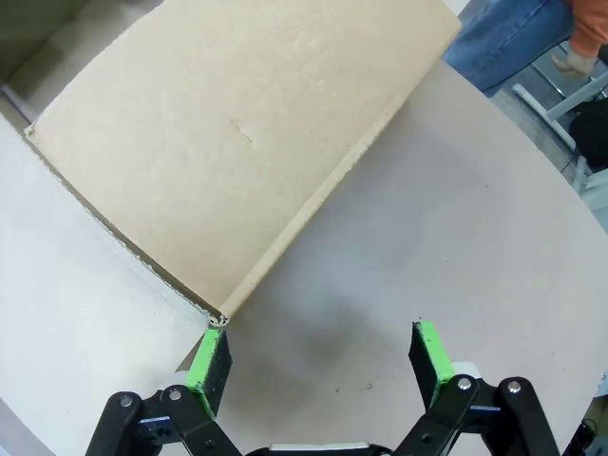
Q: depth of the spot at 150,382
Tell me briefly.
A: Roughly 24.1 cm from the viewpoint.
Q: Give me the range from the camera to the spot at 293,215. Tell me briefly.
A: Close to 16.1 cm.
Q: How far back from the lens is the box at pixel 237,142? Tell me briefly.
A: I'd estimate 15.7 cm.
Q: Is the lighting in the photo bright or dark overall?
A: Fairly bright
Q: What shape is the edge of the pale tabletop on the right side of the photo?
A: Curved
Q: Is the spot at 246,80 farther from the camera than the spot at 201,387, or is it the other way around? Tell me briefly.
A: The spot at 246,80 is farther.
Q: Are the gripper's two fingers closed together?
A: No, they're apart
